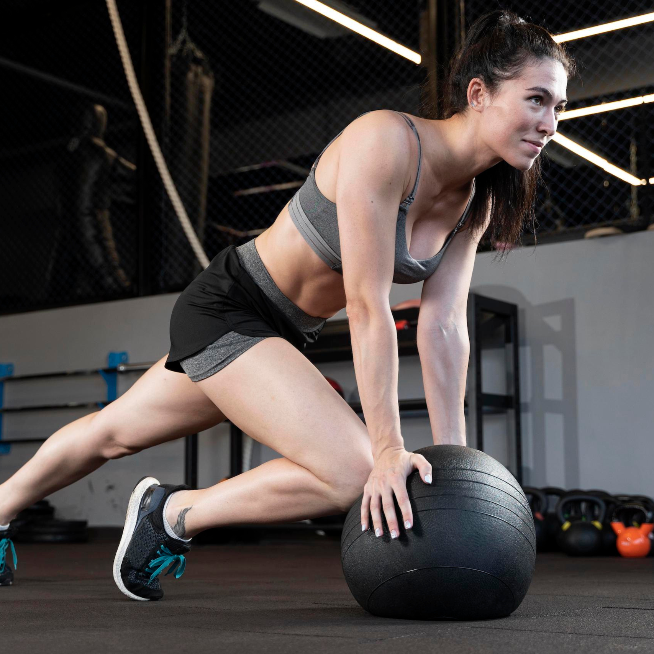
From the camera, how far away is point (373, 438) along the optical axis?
1.33 m

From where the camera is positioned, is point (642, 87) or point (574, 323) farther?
point (642, 87)

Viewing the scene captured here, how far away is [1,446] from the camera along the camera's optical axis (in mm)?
5363

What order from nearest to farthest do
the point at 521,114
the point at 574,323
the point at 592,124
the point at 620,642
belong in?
1. the point at 620,642
2. the point at 521,114
3. the point at 574,323
4. the point at 592,124

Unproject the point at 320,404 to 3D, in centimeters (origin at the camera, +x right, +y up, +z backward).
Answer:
(-1, -14, -149)

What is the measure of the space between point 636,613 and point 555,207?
331cm

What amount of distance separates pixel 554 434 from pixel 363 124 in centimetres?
256

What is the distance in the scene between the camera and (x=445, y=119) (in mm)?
1584

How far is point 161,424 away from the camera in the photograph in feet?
5.54

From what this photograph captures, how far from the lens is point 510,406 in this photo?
3.66 meters

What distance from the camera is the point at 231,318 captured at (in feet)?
5.23

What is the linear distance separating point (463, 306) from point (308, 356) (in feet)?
8.30

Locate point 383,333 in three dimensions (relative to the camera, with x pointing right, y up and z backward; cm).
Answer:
(9, -1, -136)

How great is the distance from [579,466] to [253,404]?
245cm

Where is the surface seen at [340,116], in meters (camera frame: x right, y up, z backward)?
(0.10, 1.54, -6.15)

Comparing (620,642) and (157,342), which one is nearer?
(620,642)

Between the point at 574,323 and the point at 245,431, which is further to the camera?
the point at 574,323

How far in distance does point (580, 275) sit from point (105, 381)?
9.19 ft

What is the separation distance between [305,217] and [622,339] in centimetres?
241

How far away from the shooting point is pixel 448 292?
5.49 feet

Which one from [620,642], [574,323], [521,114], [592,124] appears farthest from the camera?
[592,124]

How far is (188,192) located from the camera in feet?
16.5

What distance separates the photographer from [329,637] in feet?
3.72
